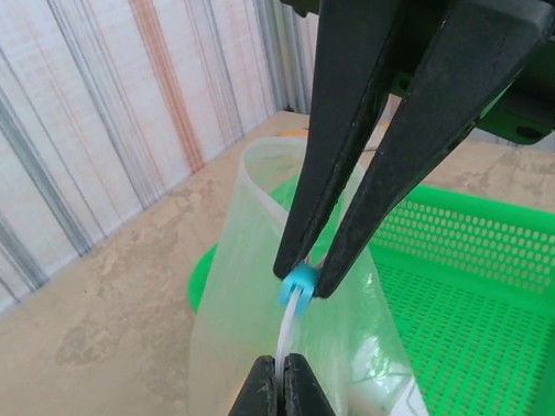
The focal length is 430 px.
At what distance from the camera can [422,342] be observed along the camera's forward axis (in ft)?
1.435

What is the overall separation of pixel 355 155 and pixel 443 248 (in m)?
0.413

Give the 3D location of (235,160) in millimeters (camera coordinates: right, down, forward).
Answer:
(-81, -91, 828)

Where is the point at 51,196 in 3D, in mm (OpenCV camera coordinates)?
(-338, -17, 635)

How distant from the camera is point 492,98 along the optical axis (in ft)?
0.307

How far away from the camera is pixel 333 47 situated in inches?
4.01

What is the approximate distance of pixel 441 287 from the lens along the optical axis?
489 mm

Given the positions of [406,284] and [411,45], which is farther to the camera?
[406,284]

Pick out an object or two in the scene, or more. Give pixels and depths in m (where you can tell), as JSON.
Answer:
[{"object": "zipper", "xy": [285, 334]}, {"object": "zip-top bag", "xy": [239, 241]}, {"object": "blue slider", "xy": [298, 286], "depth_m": 0.114}, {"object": "green basket", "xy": [498, 296], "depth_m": 0.463}]

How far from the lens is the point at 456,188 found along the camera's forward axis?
64.0 centimetres

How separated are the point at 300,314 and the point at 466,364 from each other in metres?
0.368

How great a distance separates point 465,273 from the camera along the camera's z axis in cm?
48.3

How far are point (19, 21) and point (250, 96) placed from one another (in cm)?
46.0

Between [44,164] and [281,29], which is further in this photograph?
[281,29]

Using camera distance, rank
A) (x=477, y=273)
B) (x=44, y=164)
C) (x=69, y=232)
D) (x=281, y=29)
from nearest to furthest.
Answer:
(x=477, y=273)
(x=44, y=164)
(x=69, y=232)
(x=281, y=29)

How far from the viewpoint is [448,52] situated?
0.093 meters

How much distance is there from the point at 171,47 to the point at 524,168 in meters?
0.602

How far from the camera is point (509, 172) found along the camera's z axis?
0.651m
